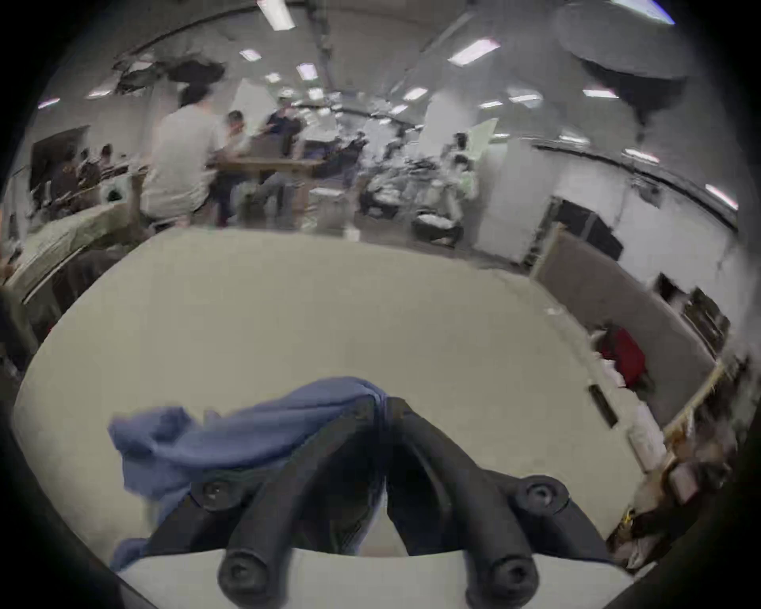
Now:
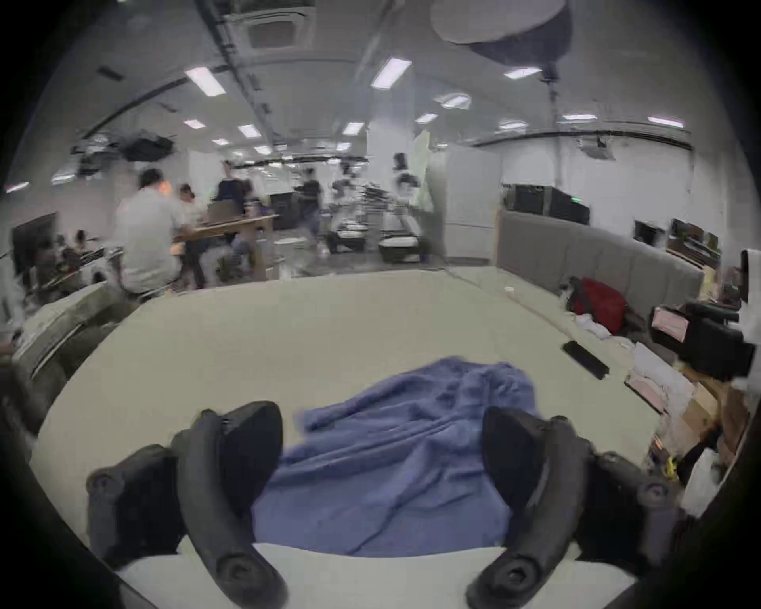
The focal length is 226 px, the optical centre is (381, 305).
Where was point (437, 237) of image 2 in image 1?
[472, 226]
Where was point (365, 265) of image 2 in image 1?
[394, 236]
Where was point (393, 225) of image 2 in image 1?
[432, 202]
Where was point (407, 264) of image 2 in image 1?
[438, 246]
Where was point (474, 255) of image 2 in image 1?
[502, 254]
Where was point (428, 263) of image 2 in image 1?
[455, 249]
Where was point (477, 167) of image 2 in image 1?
[532, 170]
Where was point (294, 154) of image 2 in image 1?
[345, 105]
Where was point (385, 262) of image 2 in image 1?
[415, 237]
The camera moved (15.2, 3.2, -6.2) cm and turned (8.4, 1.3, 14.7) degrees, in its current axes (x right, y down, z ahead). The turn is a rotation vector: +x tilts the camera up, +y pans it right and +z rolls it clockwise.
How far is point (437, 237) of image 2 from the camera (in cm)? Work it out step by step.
In image 1: (472, 226)
Lens distortion: too large to triangulate
Depth ≈ 330.7 cm
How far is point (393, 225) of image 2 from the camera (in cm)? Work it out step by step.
In image 1: (432, 202)
Lens distortion: too large to triangulate
Depth ≈ 374.9 cm
